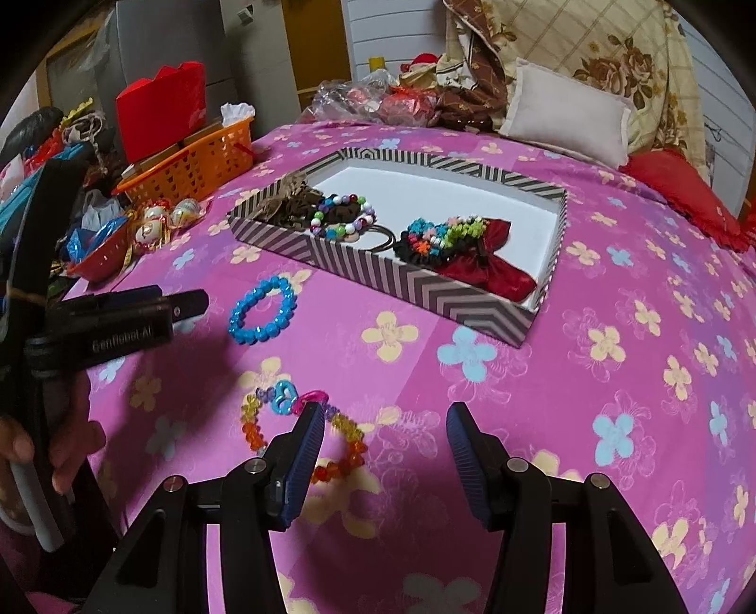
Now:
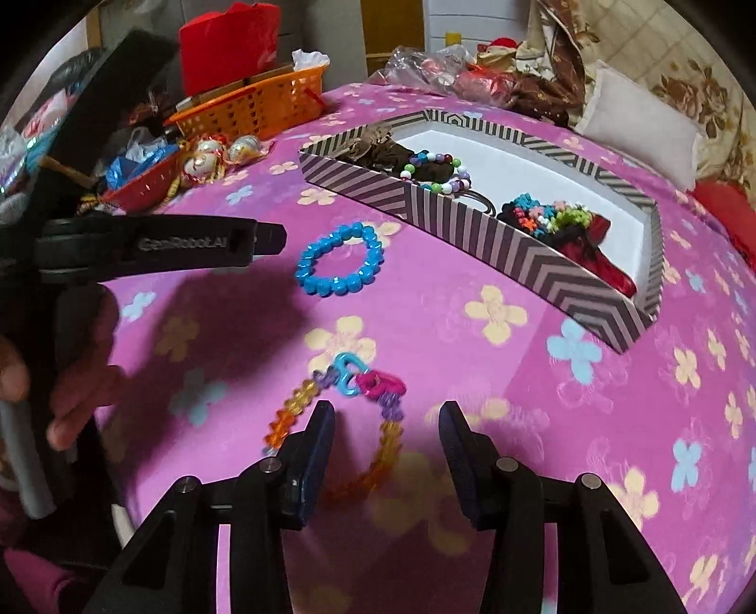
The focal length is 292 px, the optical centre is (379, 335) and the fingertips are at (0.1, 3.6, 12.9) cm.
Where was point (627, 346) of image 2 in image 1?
[521, 340]
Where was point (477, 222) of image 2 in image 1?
[364, 262]
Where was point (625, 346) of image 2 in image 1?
[519, 340]
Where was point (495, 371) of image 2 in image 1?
[387, 385]
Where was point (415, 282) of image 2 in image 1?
[321, 320]
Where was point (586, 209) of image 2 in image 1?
[481, 218]
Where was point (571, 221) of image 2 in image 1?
[460, 236]
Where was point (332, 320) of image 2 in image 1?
[258, 363]
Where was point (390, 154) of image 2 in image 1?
[302, 205]
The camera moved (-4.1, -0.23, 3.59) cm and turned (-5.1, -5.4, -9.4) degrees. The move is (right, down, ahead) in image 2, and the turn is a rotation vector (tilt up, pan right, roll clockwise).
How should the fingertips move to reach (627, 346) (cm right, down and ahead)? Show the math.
Same point in image 1: (521, 340)
Lens distortion: too large to triangulate
Estimated depth ≈ 12.7 cm
Right of the camera ≈ 14.7 cm
Down from the camera ≈ 0.7 cm
From the fingertips = (right, down, depth) - fingertips = (14.7, 0.7, 12.7) - (0.1, 3.6, 12.9) = (14.6, -2.9, -0.2) cm
Would the fingertips close on that exact spot? no
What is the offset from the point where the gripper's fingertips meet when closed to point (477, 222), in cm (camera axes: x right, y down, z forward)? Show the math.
Same point in image 1: (364, 262)
Lens distortion: too large to triangulate
Estimated depth ≈ 16.1 cm
Right of the camera ≈ 6.0 cm
Down from the camera ≈ -6.9 cm
From the fingertips = (right, down, depth) - fingertips = (6.0, -6.9, 16.1) - (0.1, 3.6, 12.9) = (5.9, -10.5, 3.2) cm
Would the fingertips close on that exact spot? no
